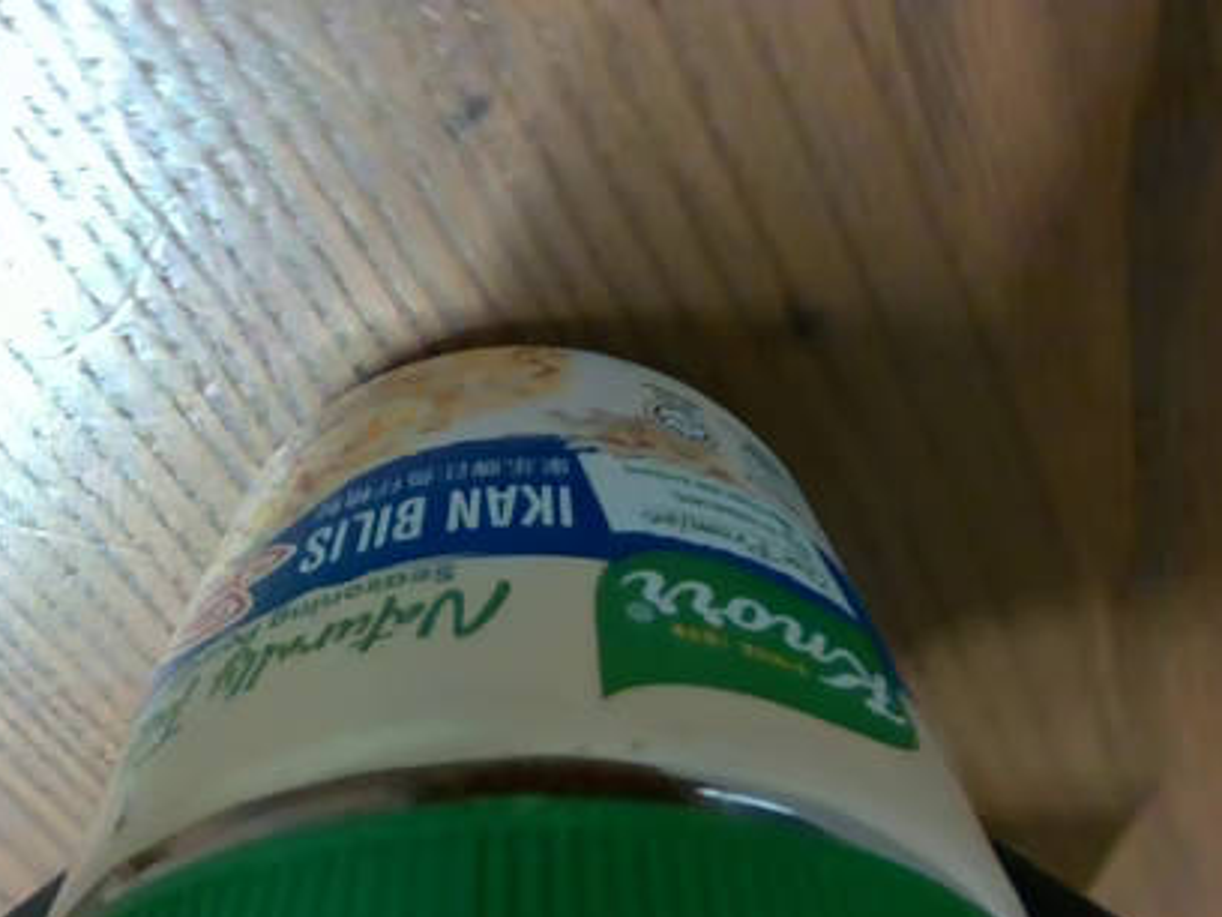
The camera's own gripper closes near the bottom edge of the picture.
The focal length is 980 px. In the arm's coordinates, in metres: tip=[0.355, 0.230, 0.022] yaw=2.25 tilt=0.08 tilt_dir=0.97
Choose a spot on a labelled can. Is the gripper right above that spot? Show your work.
Labelled can: pixel (534, 819)
Where the gripper would land: (498, 686)
Error right in the image: about 0.002 m
Error up in the image: about 0.037 m (measured parallel to the ground, though from here the point appears below the landing spot)
Image right, in the arm's axes = (cos(yaw), sin(yaw)) = (cos(2.25), sin(2.25)) = (-0.628, 0.778)
Image up, in the arm's axes = (-sin(yaw), cos(yaw)) = (-0.778, -0.628)
Move = error right * image right + error up * image up = 0.002 * (-0.628, 0.778) + 0.037 * (-0.778, -0.628) = (-0.030, -0.022) m
Target = tip + move = (0.355, 0.230) + (-0.030, -0.022) = (0.325, 0.208) m
Distance to move = sqrt((-0.030)^2 + (-0.022)^2) = 0.037 m
Lined up (within 0.02 m)? 0.037 >= 0.02, so no
